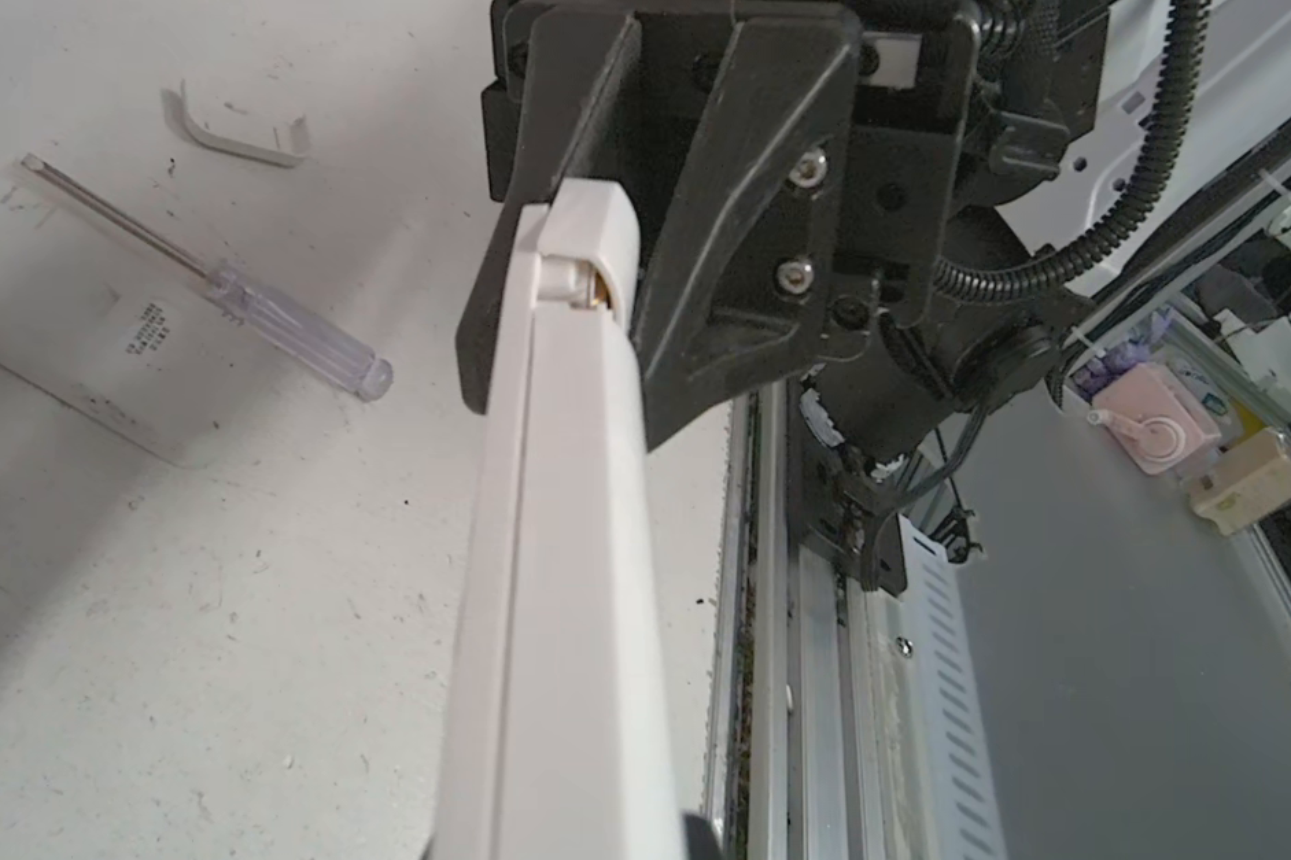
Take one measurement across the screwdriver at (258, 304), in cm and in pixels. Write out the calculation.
Real span ≈ 14.7 cm
Edges: (36, 156), (386, 390)
Apparent span = sqrt((386 - 36)^2 + (390 - 156)^2) = 421 px
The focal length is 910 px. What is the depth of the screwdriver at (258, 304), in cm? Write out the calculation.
Distance = focal length * real span / apparent span = 910 * 14.7 / 421 = 31.8 cm
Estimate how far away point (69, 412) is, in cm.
27.6
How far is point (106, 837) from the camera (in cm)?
21.7
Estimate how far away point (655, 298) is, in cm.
14.6
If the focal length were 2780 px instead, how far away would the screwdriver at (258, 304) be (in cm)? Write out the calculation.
Distance = focal length * real span / apparent span = 2780 * 14.7 / 421 = 97.1 cm
